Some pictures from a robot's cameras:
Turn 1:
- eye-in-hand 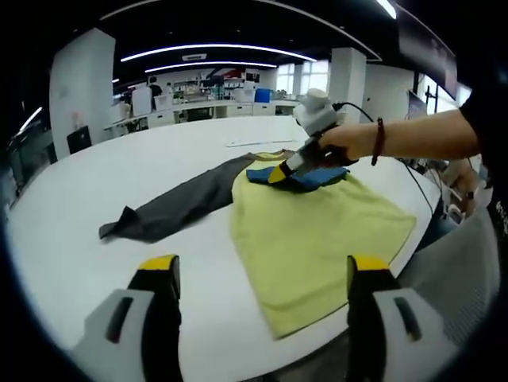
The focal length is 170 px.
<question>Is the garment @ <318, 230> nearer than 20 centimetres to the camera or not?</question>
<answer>No.</answer>
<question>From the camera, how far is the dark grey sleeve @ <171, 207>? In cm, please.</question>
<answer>27.7</answer>
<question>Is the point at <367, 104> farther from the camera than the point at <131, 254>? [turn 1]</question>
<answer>Yes.</answer>
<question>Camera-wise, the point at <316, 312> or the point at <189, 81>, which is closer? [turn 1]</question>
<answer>point at <316, 312></answer>
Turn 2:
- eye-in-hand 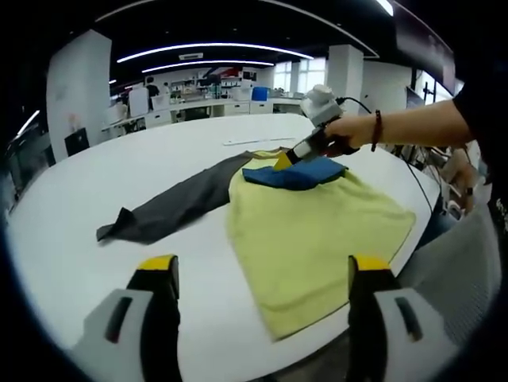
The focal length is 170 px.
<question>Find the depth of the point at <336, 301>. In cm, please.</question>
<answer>14.8</answer>
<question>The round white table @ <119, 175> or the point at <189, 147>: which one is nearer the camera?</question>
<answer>round white table @ <119, 175></answer>
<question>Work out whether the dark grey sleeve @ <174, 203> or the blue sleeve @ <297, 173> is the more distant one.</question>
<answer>blue sleeve</answer>
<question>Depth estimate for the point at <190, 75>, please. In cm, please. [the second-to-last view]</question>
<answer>514.1</answer>
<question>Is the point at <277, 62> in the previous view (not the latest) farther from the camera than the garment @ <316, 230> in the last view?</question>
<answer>Yes.</answer>
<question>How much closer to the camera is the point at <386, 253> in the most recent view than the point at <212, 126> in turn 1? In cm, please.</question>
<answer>66.8</answer>
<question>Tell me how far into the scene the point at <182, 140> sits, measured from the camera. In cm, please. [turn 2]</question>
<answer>61.3</answer>
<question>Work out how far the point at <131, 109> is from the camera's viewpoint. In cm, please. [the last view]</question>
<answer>159.6</answer>
